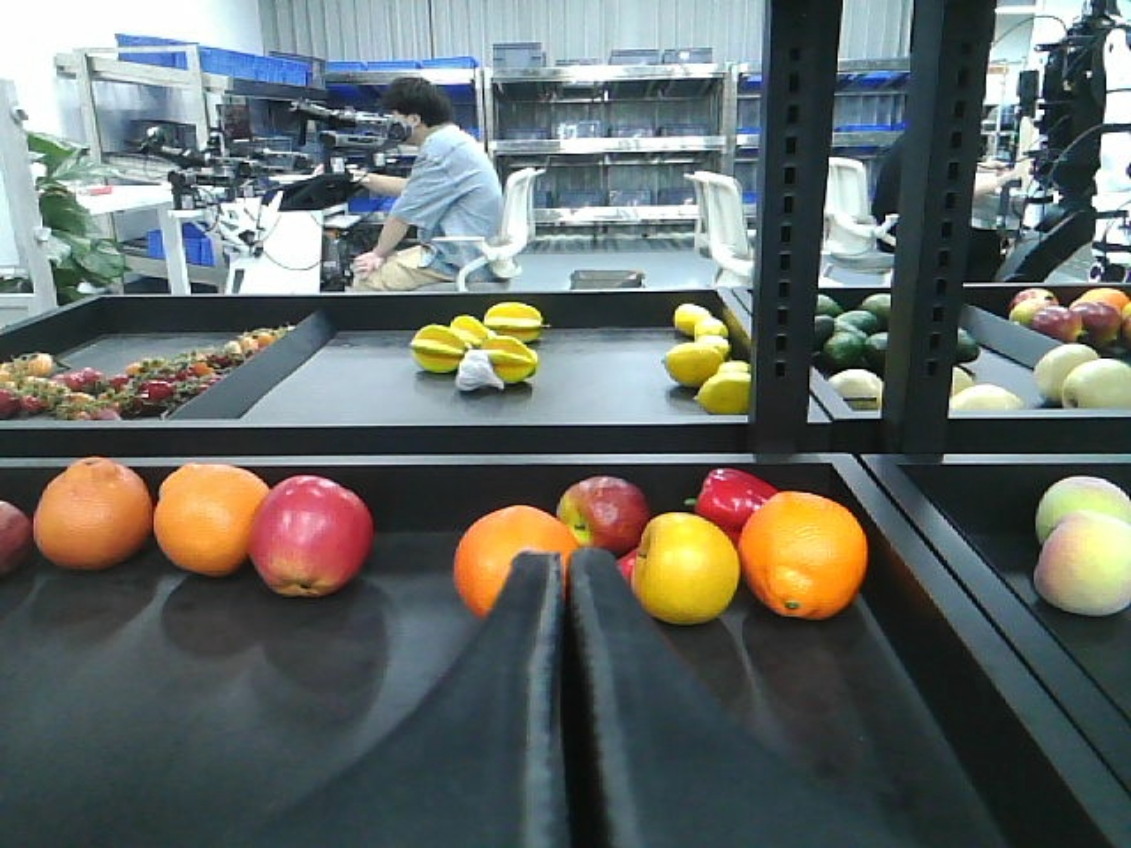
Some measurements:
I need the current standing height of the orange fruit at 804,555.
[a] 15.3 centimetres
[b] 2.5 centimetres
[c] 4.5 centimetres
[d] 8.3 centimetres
d
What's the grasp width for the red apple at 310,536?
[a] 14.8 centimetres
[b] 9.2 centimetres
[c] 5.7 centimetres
b
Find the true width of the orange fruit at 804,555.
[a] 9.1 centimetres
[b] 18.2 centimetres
a
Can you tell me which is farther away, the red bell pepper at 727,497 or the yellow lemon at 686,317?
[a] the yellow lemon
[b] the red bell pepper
a
